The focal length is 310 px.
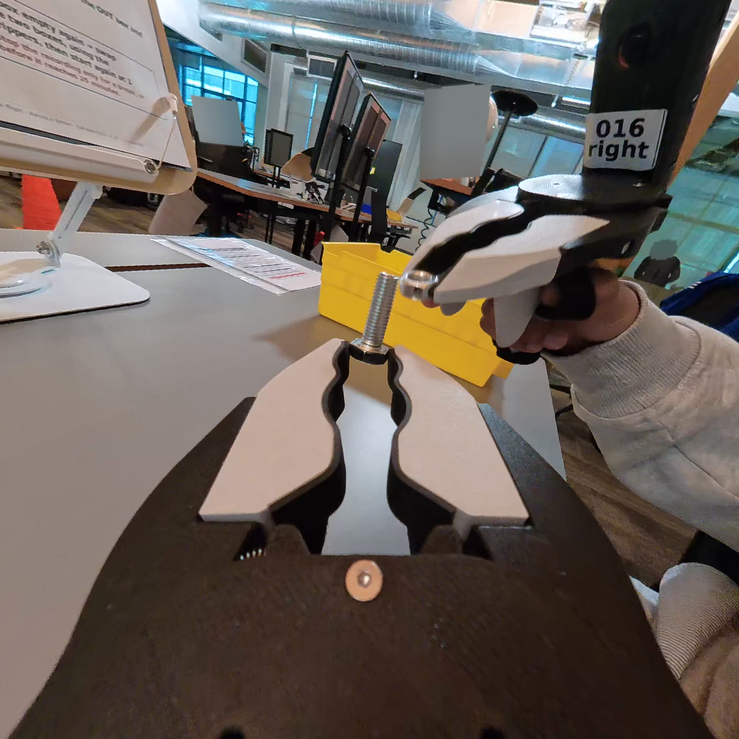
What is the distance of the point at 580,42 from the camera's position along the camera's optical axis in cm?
318.4

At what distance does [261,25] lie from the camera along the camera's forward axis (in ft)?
15.979

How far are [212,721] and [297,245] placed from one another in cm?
352.0

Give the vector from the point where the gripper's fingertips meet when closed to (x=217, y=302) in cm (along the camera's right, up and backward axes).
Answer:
(-20.2, 8.0, -27.1)

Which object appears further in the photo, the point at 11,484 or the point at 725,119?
the point at 725,119

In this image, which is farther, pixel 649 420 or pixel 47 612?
pixel 649 420

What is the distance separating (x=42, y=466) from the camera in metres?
0.170

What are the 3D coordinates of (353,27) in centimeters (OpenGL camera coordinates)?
(-22.8, 488.7, -443.1)

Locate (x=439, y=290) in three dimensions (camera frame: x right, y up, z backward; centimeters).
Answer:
(3.1, 3.5, -13.6)

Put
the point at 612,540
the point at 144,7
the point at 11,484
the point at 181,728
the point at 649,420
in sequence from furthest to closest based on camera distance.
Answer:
the point at 612,540
the point at 144,7
the point at 649,420
the point at 11,484
the point at 181,728

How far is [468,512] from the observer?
0.210 feet

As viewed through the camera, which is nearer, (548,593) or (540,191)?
(548,593)

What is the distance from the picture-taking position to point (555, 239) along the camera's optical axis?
0.459 feet

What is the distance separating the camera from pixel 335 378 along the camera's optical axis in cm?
10.3

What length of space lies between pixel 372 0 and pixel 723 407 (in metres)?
5.652

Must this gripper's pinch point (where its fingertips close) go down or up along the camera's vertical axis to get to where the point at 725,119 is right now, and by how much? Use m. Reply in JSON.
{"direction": "up", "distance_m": 2.741}

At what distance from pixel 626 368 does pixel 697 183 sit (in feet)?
22.761

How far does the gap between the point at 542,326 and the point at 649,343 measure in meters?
0.086

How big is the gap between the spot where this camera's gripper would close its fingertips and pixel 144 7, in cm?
42.2

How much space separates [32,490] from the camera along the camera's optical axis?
0.159m

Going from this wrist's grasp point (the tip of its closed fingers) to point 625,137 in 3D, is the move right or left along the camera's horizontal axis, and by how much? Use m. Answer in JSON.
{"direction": "right", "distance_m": 0.141}

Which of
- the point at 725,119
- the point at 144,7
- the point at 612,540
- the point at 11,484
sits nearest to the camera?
the point at 11,484

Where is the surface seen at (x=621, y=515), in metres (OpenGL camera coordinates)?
(1.170, -0.679, -1.438)

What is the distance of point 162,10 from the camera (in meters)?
4.867

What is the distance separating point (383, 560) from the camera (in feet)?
0.174

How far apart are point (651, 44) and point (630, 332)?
150mm

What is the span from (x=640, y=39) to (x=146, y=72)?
1.295ft
